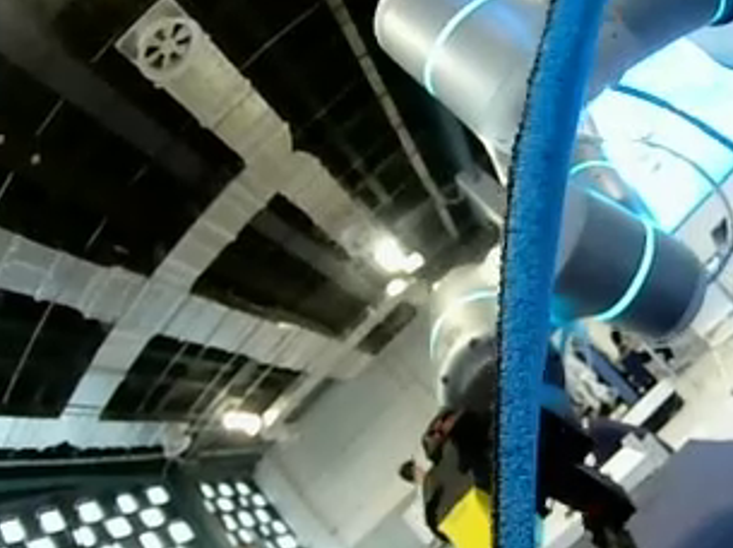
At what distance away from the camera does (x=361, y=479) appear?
6.957m

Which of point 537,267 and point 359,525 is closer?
point 537,267

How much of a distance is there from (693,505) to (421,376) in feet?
22.221

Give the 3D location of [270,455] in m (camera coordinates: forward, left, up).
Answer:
(7.636, 1.629, -2.737)

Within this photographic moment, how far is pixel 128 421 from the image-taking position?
641.1cm

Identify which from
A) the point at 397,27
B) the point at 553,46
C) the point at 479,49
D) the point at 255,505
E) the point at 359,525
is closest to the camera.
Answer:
the point at 553,46

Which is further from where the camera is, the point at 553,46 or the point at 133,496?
the point at 133,496

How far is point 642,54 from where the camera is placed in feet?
1.171

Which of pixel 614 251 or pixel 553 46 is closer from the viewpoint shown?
pixel 553 46

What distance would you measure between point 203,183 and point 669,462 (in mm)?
4984

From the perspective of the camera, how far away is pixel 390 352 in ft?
24.488

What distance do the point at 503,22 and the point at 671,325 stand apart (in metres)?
0.289

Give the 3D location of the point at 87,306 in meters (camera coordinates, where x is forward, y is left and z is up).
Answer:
(4.580, 2.846, -0.150)

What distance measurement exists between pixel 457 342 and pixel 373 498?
715.0 cm

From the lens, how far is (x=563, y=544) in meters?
1.198

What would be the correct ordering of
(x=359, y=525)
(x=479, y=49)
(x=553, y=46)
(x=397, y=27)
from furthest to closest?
(x=359, y=525)
(x=397, y=27)
(x=479, y=49)
(x=553, y=46)

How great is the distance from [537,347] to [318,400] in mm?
7842

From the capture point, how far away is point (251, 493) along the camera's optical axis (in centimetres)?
750.8

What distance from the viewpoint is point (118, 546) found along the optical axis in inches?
239.52

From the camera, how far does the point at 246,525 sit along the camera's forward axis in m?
7.160

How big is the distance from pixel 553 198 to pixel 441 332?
34.5 cm

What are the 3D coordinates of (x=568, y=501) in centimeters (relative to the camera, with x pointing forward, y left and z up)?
(25.4, -11.3, -13.0)

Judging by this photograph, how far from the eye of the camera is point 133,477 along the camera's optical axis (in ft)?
23.799
